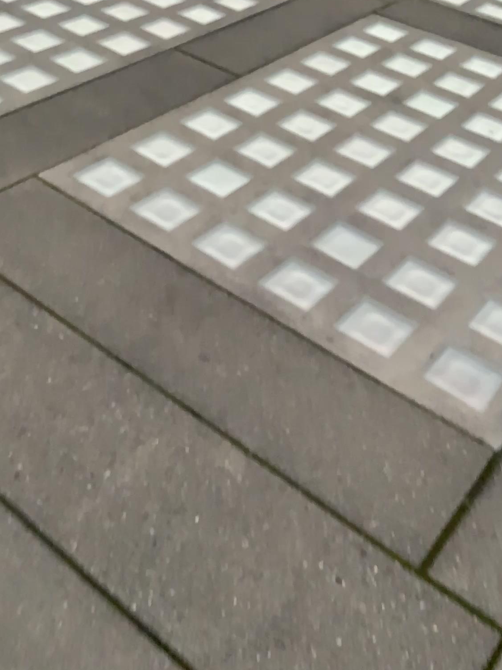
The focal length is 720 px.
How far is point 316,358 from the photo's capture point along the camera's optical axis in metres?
1.92

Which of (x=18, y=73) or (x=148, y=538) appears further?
(x=18, y=73)

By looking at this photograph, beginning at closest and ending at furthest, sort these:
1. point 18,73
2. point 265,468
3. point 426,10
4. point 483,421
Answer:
point 265,468 → point 483,421 → point 18,73 → point 426,10

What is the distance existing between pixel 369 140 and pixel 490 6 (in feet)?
6.14

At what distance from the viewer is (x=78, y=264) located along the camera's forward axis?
2116mm

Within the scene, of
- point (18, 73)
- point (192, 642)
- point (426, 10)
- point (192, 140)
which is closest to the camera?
point (192, 642)

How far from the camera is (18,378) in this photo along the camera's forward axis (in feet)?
5.89

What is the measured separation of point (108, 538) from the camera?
59.3 inches

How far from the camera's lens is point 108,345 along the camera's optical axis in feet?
6.24

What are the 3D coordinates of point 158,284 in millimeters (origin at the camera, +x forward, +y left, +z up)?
(2086, 268, 147)

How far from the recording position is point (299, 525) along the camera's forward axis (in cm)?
157

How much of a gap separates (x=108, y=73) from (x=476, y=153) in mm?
1574

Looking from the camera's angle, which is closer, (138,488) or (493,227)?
(138,488)

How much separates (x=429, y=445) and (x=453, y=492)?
0.13m

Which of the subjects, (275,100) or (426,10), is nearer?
(275,100)

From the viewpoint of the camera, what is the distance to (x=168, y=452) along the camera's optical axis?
1.68 meters

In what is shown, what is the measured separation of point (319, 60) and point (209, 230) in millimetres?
1470

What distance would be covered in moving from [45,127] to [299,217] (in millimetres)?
1051

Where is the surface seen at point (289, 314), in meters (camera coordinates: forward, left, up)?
(2.02, -0.11, 0.06)

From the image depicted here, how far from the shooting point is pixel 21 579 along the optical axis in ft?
4.70

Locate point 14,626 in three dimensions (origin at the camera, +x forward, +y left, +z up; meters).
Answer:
(1.37, 0.44, -0.54)

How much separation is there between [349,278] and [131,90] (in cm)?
138

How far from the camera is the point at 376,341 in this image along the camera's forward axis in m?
1.99
